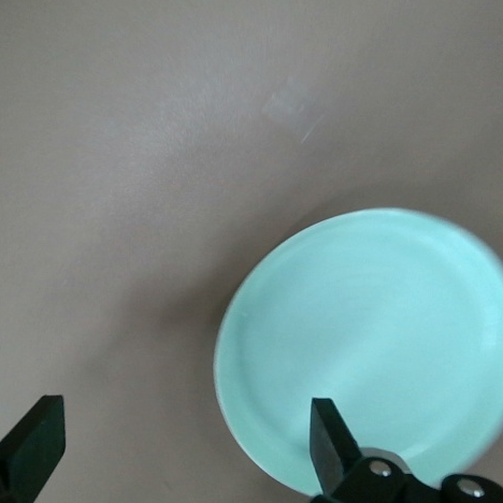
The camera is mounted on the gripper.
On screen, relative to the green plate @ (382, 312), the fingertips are lower.
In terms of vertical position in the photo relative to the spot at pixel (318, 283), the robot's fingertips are further down.
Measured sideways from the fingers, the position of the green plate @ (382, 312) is 4.3 inches right.
